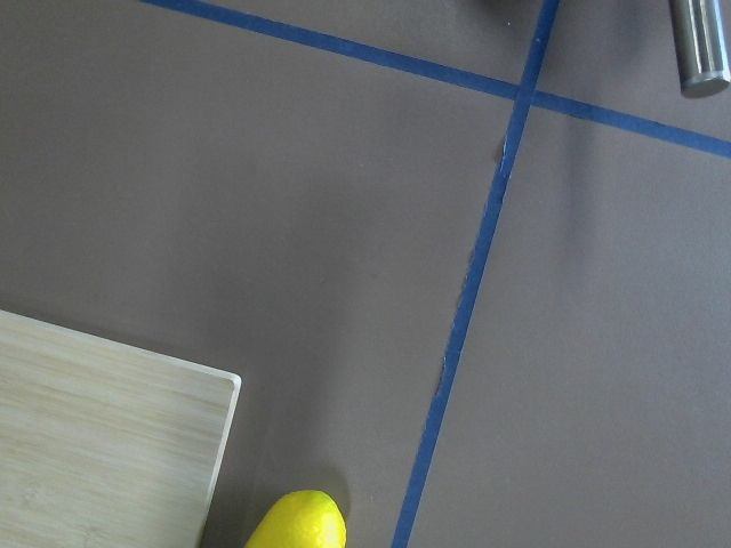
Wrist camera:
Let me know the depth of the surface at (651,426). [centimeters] 34.0 cm.
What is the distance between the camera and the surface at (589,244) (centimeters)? 34.1 cm.
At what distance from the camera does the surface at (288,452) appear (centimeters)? 34.4 cm.
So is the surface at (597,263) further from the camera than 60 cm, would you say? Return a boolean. False
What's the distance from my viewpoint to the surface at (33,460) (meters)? 0.337 m.
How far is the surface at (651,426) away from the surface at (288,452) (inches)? 9.3 in.
